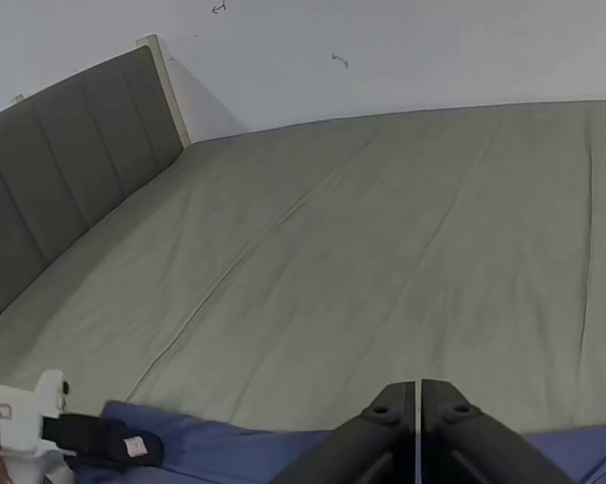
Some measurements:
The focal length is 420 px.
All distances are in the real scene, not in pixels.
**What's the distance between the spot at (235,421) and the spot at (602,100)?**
Roughly 108.8 centimeters

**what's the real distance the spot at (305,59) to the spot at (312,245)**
Roughly 68.7 centimeters

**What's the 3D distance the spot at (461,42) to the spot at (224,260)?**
Roughly 77.7 centimeters

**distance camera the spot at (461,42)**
Roughly 91.8 centimeters

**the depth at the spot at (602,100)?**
Roughly 83.8 centimeters

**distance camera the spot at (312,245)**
Roughly 64.2 centimeters

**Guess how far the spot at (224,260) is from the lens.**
Roughly 68.0 centimeters

